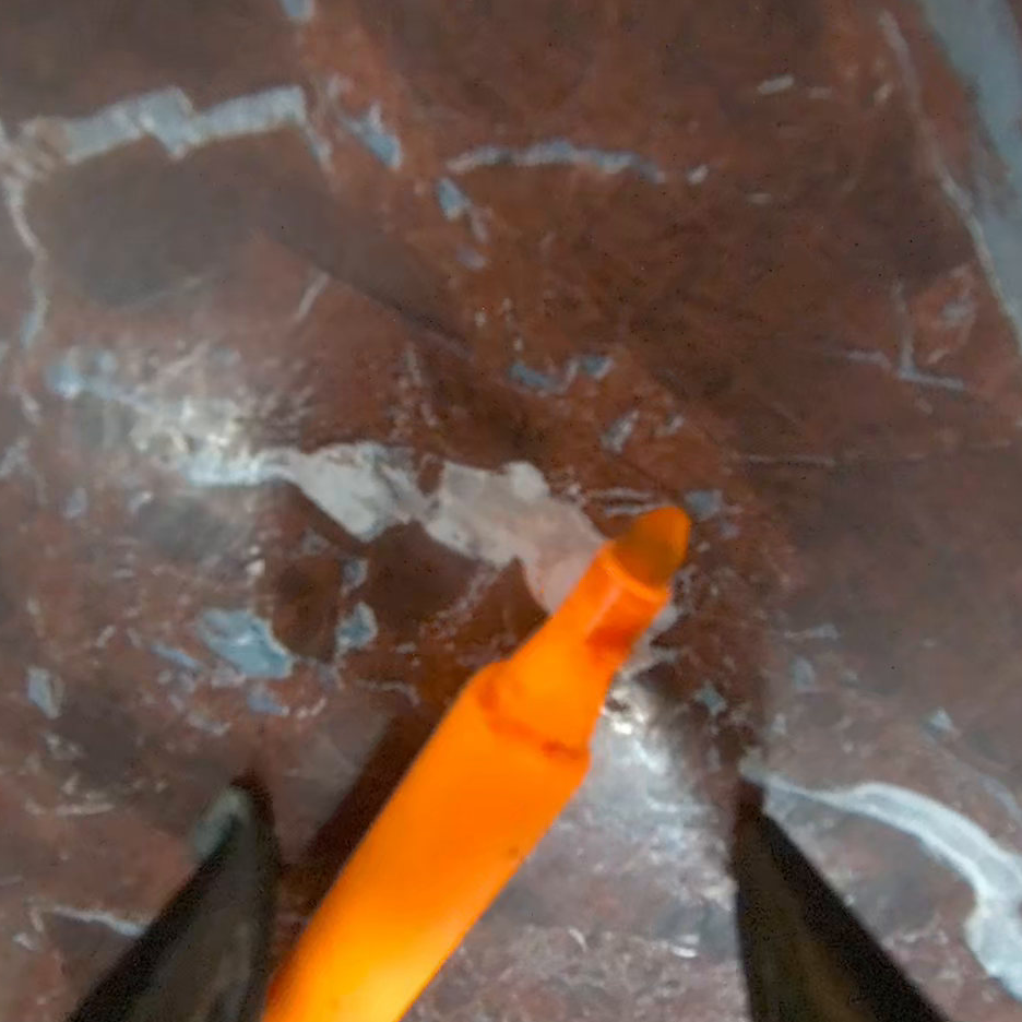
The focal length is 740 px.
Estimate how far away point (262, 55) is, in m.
0.063
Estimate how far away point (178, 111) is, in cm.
6.4
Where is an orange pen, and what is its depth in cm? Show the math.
Position in the image: (498, 769)
Opposite edges: (409, 767), (532, 849)
Span in pixels = sqrt((532 - 409)^2 + (849 - 767)^2) = 148 px
Actual span: about 1.6 cm
Distance = focal length * actual span / span in pixels = 740 * 1.6 / 148 = 8.0 cm
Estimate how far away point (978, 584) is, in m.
0.081
